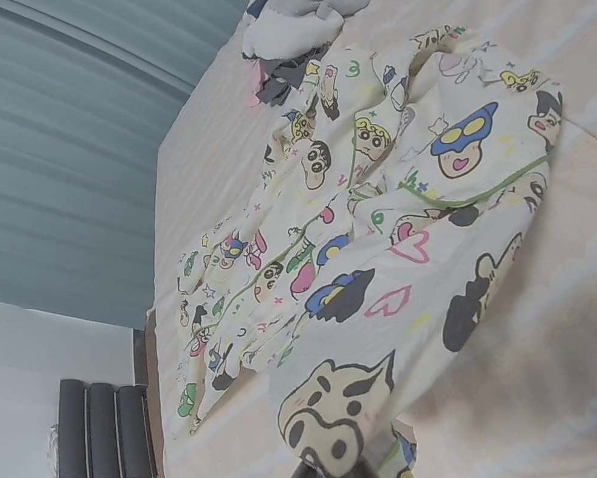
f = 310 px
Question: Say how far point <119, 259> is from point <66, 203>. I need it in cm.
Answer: 48

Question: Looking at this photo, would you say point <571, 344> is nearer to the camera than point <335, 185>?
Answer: yes

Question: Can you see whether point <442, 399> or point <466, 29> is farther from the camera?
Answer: point <466, 29>

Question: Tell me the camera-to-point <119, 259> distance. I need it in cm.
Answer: 184

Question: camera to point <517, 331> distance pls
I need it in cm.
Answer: 16

